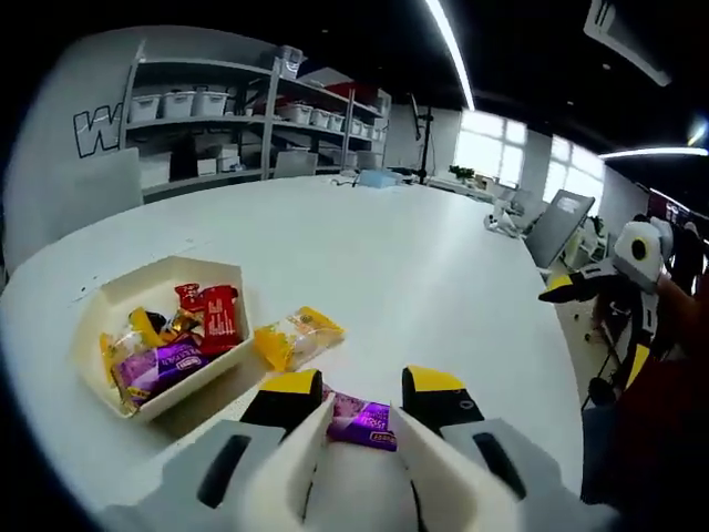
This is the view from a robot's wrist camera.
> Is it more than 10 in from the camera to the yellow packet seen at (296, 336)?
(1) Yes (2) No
2
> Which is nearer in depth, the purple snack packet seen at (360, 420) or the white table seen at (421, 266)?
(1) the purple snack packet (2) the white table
1
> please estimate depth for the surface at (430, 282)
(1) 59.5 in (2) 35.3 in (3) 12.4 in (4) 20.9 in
3
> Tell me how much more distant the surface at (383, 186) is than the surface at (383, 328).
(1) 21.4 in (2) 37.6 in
2
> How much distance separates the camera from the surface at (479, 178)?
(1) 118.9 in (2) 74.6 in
1
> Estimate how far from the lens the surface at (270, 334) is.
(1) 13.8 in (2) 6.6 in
2
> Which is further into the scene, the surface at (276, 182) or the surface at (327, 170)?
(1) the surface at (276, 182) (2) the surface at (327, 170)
2
